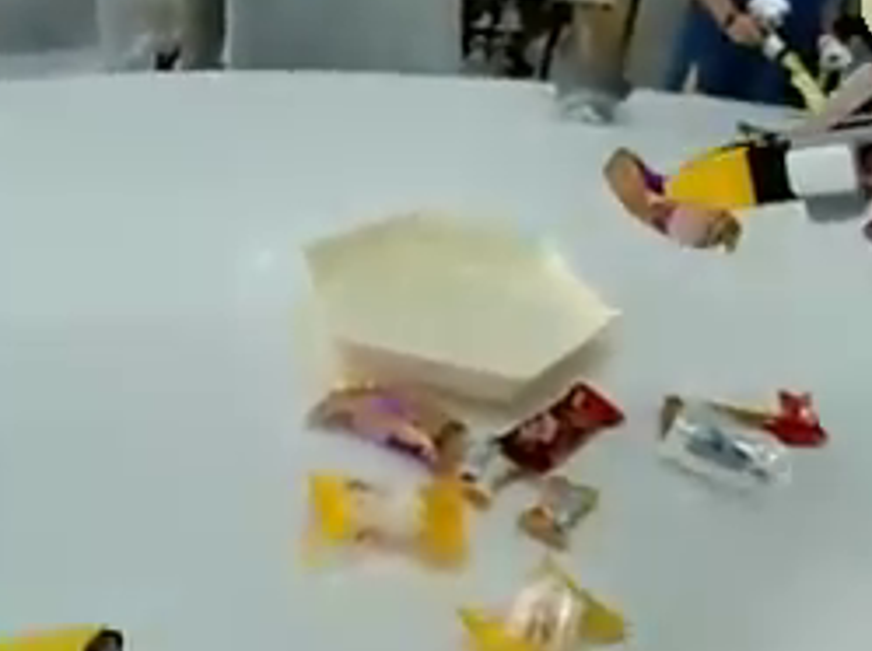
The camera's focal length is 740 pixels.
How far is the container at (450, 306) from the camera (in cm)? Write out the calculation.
Physical span: about 20.9 cm
Opposite edges: (309, 273), (602, 356)
Apparent span = sqrt((602 - 309)^2 + (356 - 273)^2) = 305 px
Distance = focal length * physical span / apparent span = 740 * 20.9 / 305 = 50.7 cm
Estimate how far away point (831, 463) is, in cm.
44.6
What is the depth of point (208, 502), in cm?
32.5
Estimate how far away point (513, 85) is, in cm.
119.5
